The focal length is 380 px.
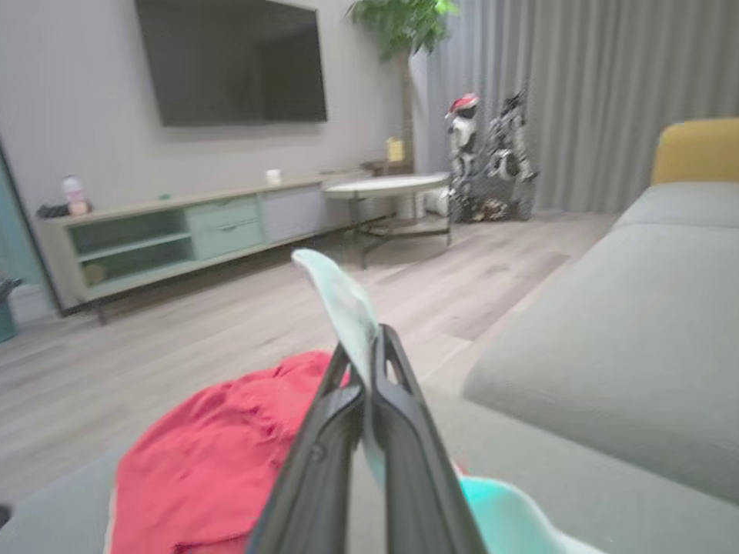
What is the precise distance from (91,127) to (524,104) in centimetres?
323.4

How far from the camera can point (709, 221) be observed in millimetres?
1232

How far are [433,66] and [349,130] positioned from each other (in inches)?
54.02

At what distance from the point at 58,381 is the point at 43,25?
1628 mm

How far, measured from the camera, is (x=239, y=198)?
221.3cm

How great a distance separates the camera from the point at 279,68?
259.7cm

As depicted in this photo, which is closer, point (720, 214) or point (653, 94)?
point (720, 214)

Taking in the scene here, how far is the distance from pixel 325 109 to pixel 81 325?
2158 mm

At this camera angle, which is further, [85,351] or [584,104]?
[584,104]

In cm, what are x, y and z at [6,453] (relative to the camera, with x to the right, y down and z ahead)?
(-100.2, 48.4, 96.0)

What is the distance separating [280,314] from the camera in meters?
1.72

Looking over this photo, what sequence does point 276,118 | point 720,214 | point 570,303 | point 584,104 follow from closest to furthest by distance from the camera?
point 570,303 < point 720,214 < point 276,118 < point 584,104

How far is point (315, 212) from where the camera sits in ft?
8.69

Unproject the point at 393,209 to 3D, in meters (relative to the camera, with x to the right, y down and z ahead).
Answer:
(0.229, -0.633, 3.669)

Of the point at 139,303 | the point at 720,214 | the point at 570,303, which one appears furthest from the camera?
the point at 139,303

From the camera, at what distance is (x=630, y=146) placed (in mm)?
3049

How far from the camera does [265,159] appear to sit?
2701mm

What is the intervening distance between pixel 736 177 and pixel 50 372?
3.39 m

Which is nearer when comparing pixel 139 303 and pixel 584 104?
pixel 139 303

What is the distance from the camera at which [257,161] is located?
265.5 centimetres

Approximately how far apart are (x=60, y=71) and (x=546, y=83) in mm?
3402

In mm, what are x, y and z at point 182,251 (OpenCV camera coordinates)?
(-1076, -147, 2179)

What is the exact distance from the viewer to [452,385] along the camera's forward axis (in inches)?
42.95
